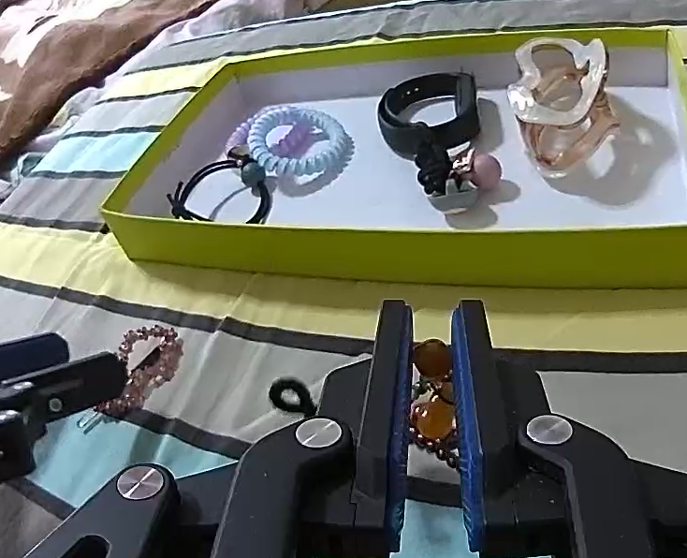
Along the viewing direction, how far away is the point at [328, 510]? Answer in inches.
2.9 in.
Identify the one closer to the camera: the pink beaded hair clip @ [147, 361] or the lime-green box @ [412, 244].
The lime-green box.
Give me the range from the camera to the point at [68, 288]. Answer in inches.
11.8 in.
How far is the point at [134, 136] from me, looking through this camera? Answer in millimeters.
405 mm.
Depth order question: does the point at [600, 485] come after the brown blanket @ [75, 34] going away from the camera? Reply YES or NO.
NO.
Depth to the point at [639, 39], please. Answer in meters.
0.255 m.
